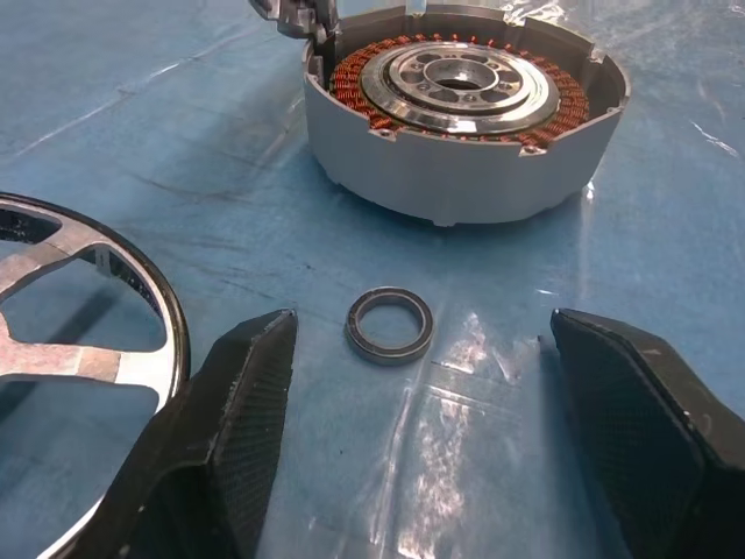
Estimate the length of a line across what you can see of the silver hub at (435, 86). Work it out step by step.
Actual size ≈ 6.0 cm
Edge pixels: (360, 81), (558, 95)
Size in pixels = √((558 - 360)² + (95 - 81)²) = 198 px
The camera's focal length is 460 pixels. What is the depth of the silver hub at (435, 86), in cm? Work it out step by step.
Distance from the camera = focal length × actual size / size in pixels = 460 × 6.0 / 198 = 13.9 cm
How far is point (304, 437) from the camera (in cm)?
8.8
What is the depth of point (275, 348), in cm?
9.3
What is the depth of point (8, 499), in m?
0.08
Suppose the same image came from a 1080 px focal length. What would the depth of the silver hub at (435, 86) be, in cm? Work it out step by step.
Distance from the camera = focal length × actual size / size in pixels = 1080 × 6.0 / 198 = 32.7 cm
